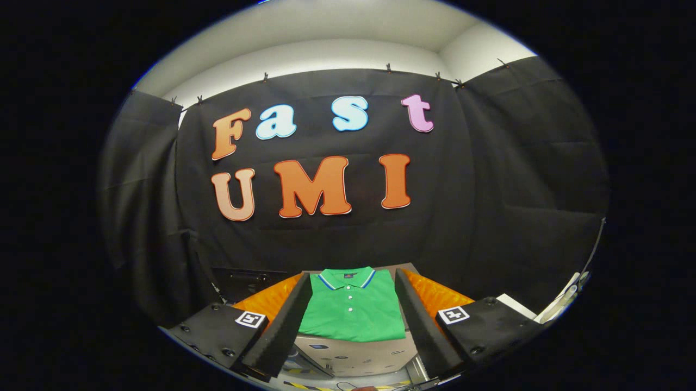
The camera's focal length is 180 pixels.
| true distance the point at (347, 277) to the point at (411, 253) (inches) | 25.2 |
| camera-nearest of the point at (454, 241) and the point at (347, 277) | point at (347, 277) |
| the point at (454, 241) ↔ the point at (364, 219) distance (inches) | 26.3 |
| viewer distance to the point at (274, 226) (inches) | 35.1 |
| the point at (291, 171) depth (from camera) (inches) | 34.6 |
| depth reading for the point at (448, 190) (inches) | 39.4 |
